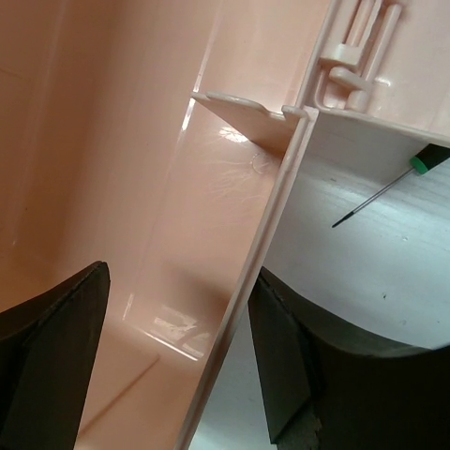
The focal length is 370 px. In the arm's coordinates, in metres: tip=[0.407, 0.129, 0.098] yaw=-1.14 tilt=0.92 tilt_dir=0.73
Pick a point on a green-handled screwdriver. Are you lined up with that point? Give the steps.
Green-handled screwdriver: at (432, 155)
Where the gripper would land if lowered straight down: (230, 254)
Offset right in the picture ≈ 0.104 m
Offset up in the picture ≈ 0.054 m
Picture right, in the arm's axes = (cos(yaw), sin(yaw)) = (cos(-1.14), sin(-1.14)) = (0.418, -0.909)
Picture up, in the arm's axes = (-sin(yaw), cos(yaw)) = (0.909, 0.418)
Move = offset right * picture right + offset up * picture up = 0.104 * (0.418, -0.909) + 0.054 * (0.909, 0.418) = (0.093, -0.072) m
Target = tip + move = (0.407, 0.129) + (0.093, -0.072) = (0.500, 0.057) m
Length of the move = sqrt(0.093^2 + (-0.072)^2) = 0.118 m
Lined up (within 0.02 m)? 0.118 >= 0.02, so no
